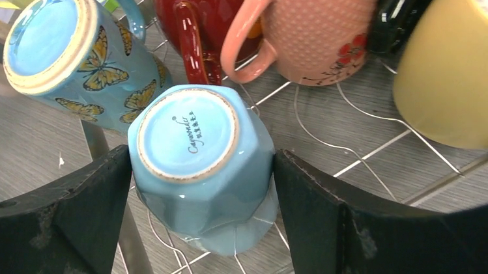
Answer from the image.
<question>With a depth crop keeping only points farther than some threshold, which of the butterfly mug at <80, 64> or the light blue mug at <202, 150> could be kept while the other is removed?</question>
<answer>the butterfly mug</answer>
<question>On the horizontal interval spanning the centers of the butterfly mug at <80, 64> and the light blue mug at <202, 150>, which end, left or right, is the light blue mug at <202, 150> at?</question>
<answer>right</answer>
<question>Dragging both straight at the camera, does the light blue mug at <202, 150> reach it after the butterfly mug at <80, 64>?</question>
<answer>no</answer>
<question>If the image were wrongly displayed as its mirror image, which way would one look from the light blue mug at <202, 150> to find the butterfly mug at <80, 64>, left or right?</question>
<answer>right</answer>
